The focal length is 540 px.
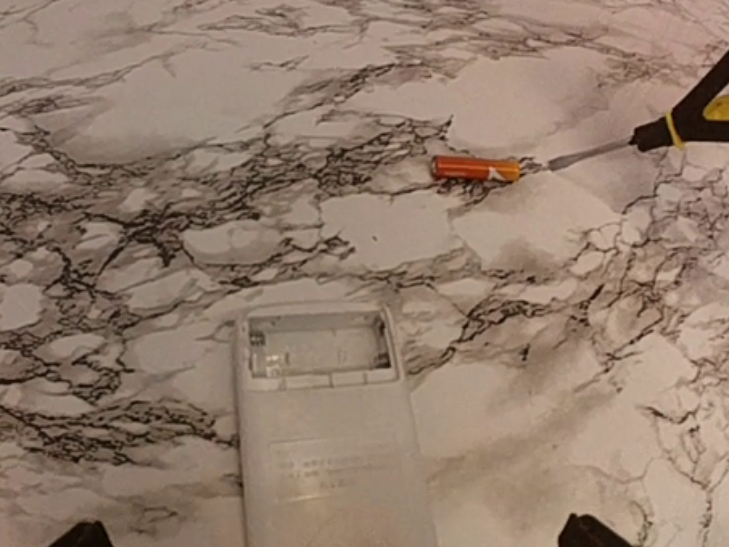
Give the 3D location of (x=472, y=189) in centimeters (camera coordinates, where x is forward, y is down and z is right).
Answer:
(25.2, -4.0, 5.1)

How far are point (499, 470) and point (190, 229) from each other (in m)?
0.15

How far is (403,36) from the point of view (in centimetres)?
32.7

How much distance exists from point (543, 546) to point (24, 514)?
17.1 cm

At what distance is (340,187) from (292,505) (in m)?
0.14

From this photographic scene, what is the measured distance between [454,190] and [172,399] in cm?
15.5

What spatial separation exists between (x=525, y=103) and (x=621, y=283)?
128 mm

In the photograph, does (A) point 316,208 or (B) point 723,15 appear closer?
(A) point 316,208

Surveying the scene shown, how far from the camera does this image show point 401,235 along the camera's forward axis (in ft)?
0.75

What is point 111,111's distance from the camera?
0.25 m

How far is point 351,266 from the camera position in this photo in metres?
0.21

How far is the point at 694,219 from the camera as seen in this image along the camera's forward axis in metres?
0.27

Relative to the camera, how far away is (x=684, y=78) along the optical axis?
37.9 cm

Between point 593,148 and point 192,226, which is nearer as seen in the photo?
point 192,226

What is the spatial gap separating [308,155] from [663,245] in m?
0.19

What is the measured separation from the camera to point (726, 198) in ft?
0.96

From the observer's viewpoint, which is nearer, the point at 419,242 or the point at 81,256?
the point at 81,256

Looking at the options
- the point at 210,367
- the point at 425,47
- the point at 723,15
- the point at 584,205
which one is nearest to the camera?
the point at 210,367

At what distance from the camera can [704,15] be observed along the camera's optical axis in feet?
1.64

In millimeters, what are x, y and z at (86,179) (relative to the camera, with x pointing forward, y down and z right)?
(220, -43, -124)

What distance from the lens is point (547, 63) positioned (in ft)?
1.11

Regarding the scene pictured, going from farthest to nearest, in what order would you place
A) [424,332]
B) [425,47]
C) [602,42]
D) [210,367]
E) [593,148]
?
[602,42] → [425,47] → [593,148] → [424,332] → [210,367]

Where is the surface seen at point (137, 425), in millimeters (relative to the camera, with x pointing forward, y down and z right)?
(164, 50, -74)
